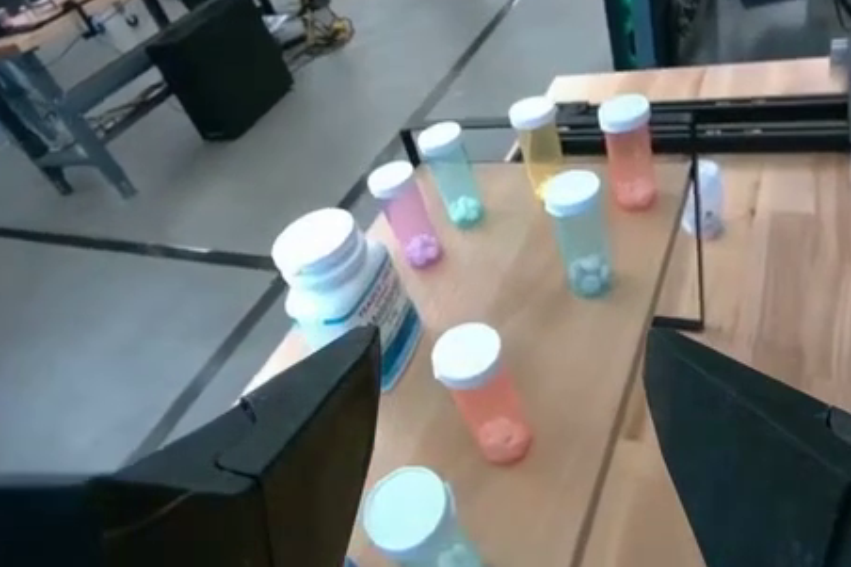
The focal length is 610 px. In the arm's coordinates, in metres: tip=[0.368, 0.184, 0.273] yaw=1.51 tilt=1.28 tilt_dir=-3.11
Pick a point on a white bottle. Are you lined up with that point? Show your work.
White bottle: pixel (334, 264)
Going straight down, the gripper lands: below the image
Offset right in the image ≈ -0.089 m
Offset up in the image ≈ 0.127 m
Image right, in the arm's axes = (cos(yaw), sin(yaw)) = (cos(1.51), sin(1.51)) = (0.061, 0.998)
Image up, in the arm's axes = (-sin(yaw), cos(yaw)) = (-0.998, 0.061)
Move = offset right × image right + offset up × image up = -0.089 × (0.061, 0.998) + 0.127 × (-0.998, 0.061) = (-0.132, -0.081) m
Target = tip + move = (0.368, 0.184) + (-0.132, -0.081) = (0.236, 0.103) m
Distance to move = √((-0.132)² + (-0.081)²) = 0.155 m
Lined up (within 0.02 m)? 0.155 ≥ 0.02, so no
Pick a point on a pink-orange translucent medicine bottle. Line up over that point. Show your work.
Pink-orange translucent medicine bottle: pixel (467, 368)
Going straight down, the gripper lands: below the image
Offset right in the image ≈ -0.035 m
Offset up in the image ≈ 0.071 m
Image right, in the arm's axes = (cos(yaw), sin(yaw)) = (cos(1.51), sin(1.51)) = (0.061, 0.998)
Image up, in the arm's axes = (-sin(yaw), cos(yaw)) = (-0.998, 0.061)
Move = offset right × image right + offset up × image up = -0.035 × (0.061, 0.998) + 0.071 × (-0.998, 0.061) = (-0.073, -0.031) m
Target = tip + move = (0.368, 0.184) + (-0.073, -0.031) = (0.295, 0.153) m
Distance to move = √((-0.073)² + (-0.031)²) = 0.079 m
Lined up to begin with (within 0.02 m)? 0.079 ≥ 0.02, so no
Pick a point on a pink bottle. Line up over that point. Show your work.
Pink bottle: pixel (626, 108)
Going straight down, the gripper lands: below the image
Offset right in the image ≈ 0.052 m
Offset up in the image ≈ 0.227 m
Image right, in the arm's axes = (cos(yaw), sin(yaw)) = (cos(1.51), sin(1.51)) = (0.061, 0.998)
Image up, in the arm's axes = (-sin(yaw), cos(yaw)) = (-0.998, 0.061)
Move = offset right × image right + offset up × image up = 0.052 × (0.061, 0.998) + 0.227 × (-0.998, 0.061) = (-0.223, 0.066) m
Target = tip + move = (0.368, 0.184) + (-0.223, 0.066) = (0.145, 0.250) m
Distance to move = √((-0.223)² + 0.066²) = 0.233 m
Lined up to begin with (within 0.02 m)? 0.233 ≥ 0.02, so no
